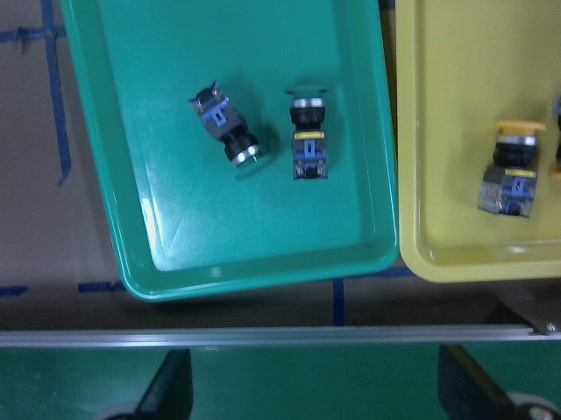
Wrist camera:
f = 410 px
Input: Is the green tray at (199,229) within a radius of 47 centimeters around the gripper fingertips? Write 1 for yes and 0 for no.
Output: 1
